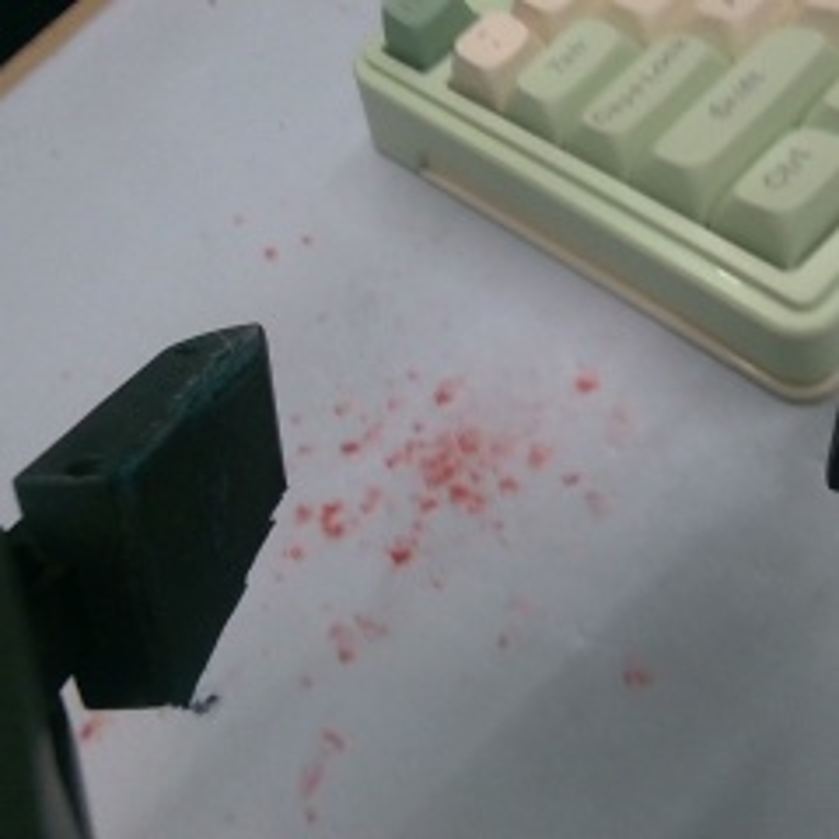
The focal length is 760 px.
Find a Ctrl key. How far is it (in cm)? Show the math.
Pixel: (809, 183)
Endpoints: (756, 162), (826, 231)
Size in pixels = √((826 − 756)² + (231 − 162)²) = 98 px
Physical size ≈ 1.6 cm
Distance from the camera = focal length × physical size ÷ size in pixels = 760 × 1.6 ÷ 98 = 12.4 cm
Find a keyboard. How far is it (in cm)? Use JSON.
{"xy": [756, 155], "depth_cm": 13.3}
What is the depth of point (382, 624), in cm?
14.4
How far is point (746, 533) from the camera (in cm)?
12.8
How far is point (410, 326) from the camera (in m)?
0.180
